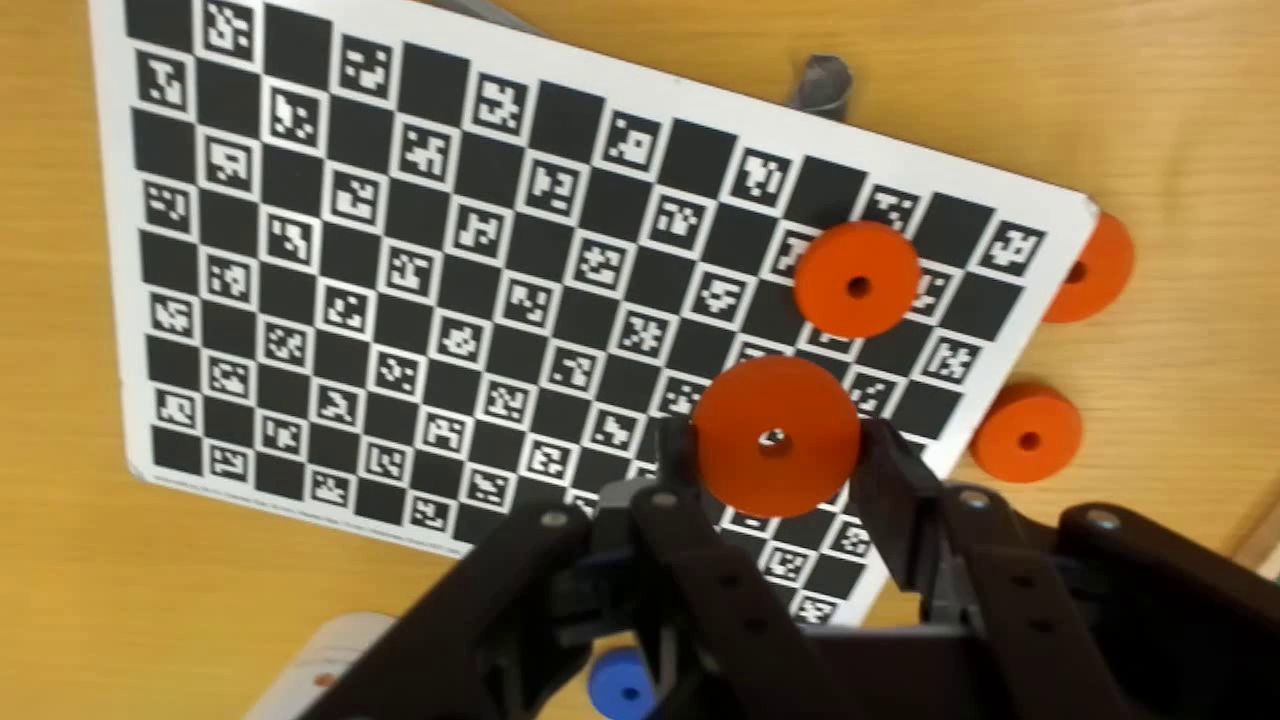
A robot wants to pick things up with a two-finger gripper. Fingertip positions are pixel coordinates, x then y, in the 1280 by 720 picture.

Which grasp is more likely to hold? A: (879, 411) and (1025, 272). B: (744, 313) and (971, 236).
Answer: B

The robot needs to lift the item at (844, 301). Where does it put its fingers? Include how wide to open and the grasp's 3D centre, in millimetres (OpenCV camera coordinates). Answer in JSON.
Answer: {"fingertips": [[766, 315], [946, 231]], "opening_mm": 59, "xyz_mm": [65, -28, 228]}

